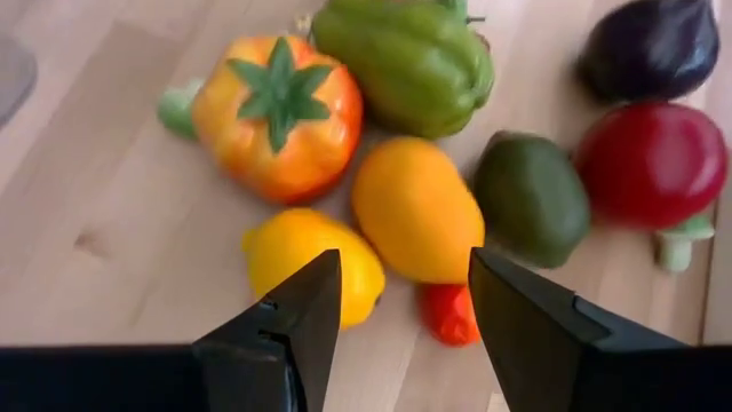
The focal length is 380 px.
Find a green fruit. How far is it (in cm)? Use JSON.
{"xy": [532, 198], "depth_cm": 18.2}
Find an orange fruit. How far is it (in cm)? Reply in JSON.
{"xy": [415, 208], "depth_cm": 16.5}
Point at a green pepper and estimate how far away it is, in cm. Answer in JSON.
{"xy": [405, 63], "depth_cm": 16.7}
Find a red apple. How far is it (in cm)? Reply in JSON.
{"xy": [653, 159], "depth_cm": 18.4}
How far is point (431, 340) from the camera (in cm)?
20.4
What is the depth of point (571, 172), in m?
0.188
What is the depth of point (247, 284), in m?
0.200
